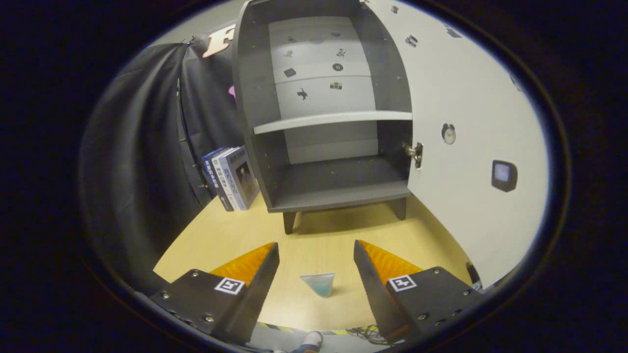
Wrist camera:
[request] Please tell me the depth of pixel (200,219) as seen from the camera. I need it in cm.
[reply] 56.4
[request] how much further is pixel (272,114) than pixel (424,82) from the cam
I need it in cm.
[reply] 24.0
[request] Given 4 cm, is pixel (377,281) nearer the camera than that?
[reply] No.
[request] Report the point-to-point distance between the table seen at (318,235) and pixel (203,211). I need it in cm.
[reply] 58.9
